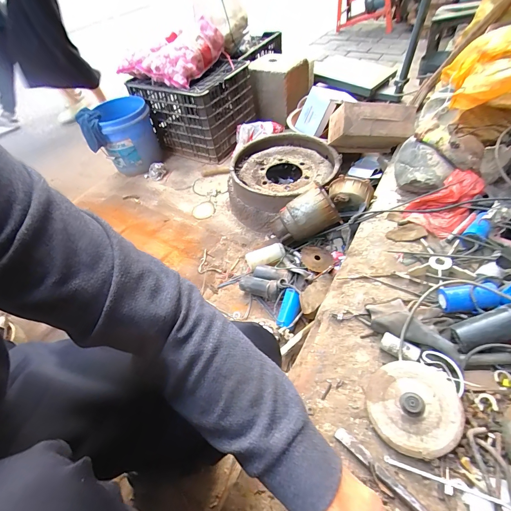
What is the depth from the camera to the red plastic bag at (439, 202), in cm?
78.6
